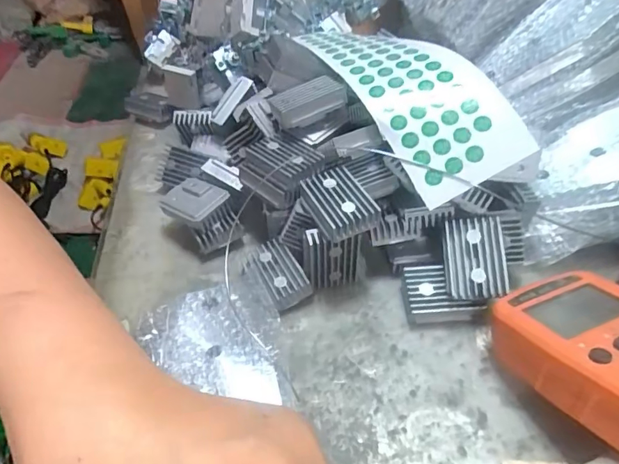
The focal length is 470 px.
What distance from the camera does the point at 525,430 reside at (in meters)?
0.233

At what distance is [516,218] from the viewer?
0.915 ft

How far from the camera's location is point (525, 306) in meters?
0.243

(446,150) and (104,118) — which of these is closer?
(446,150)

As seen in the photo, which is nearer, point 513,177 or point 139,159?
point 513,177

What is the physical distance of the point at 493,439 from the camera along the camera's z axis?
231 mm

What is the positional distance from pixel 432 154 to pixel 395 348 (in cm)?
11.3

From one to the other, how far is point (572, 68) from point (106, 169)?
1.468 meters

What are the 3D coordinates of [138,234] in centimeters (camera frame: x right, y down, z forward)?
(-12.3, 0.2, 33.9)

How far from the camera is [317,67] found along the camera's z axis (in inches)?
12.94

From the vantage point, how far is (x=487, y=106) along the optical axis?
272mm

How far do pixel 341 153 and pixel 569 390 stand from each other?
170 millimetres

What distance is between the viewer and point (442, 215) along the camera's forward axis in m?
0.287

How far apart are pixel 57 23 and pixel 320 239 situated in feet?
8.892

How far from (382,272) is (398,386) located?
0.081 m

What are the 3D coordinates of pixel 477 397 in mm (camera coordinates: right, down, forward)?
(87, 86, 246)

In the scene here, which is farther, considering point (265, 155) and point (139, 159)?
point (139, 159)

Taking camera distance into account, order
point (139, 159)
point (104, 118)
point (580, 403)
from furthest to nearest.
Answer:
point (104, 118), point (139, 159), point (580, 403)

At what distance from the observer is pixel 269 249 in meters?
0.304

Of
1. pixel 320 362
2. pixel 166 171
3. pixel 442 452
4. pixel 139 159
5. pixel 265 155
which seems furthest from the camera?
pixel 139 159

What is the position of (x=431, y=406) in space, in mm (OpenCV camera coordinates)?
(63, 90, 244)

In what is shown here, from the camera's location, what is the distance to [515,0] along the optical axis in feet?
1.134

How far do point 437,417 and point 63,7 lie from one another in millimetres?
2868
